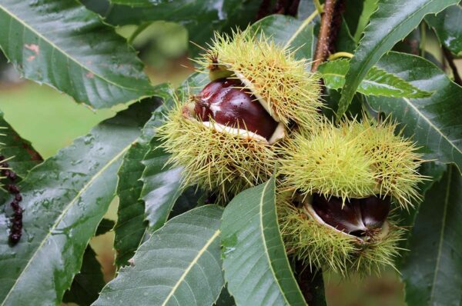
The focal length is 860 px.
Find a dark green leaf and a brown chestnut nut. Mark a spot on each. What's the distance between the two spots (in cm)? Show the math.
Dark green leaf: pixel (132, 194), depth ≈ 35.3 cm
Brown chestnut nut: pixel (233, 108), depth ≈ 31.0 cm
Gap across the image ≈ 5.3 cm
Depth gap = 35.3 − 31.0 = 4.3 cm
Straight-line distance = √(gap across the image² + depth gap²) = √(5.3² + 4.3²) = 6.8 cm
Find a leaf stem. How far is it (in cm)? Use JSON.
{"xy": [339, 55], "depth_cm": 35.6}
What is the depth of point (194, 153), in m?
0.308
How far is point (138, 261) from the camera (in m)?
0.308
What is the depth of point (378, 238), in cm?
30.9
